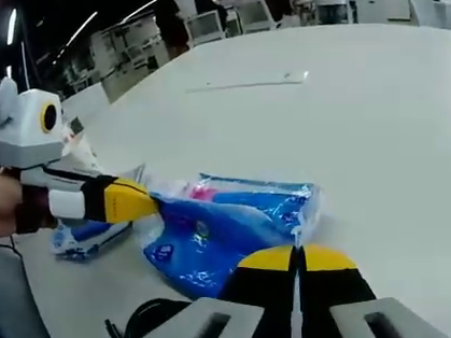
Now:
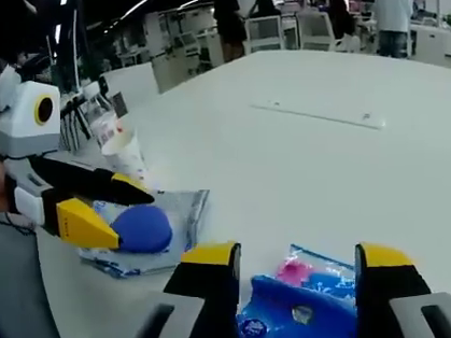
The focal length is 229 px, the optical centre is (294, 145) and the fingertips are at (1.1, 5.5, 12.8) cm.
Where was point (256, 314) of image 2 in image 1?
[166, 239]
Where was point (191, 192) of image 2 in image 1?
[132, 170]
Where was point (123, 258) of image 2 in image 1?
[85, 242]
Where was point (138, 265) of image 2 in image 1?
[95, 241]
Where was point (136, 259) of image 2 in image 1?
[94, 238]
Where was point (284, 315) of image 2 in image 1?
[189, 233]
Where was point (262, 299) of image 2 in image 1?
[170, 222]
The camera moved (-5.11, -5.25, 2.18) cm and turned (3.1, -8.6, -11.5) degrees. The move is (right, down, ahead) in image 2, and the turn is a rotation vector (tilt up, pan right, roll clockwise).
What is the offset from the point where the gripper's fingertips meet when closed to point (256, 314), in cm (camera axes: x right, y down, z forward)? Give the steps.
In image 1: (166, 239)
Lens distortion: too large to triangulate
Estimated depth ≈ 14.4 cm
Right of the camera ≈ -3.0 cm
Down from the camera ≈ 13.6 cm
Offset = (right, down, depth) - fingertips = (-3.0, 13.6, 14.4) - (1.1, 5.5, 12.8) = (-4.1, 8.1, 1.6) cm
Would closing now pinch that exact spot? no
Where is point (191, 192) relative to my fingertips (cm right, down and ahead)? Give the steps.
In image 1: (132, 170)
Lens distortion: too large to triangulate
Estimated depth ≈ 27.2 cm
Right of the camera ≈ -13.5 cm
Down from the camera ≈ 6.1 cm
Offset = (right, down, depth) - fingertips = (-13.5, 6.1, 27.2) - (1.1, 5.5, 12.8) = (-14.6, 0.6, 14.4) cm
Would closing now pinch that exact spot? no
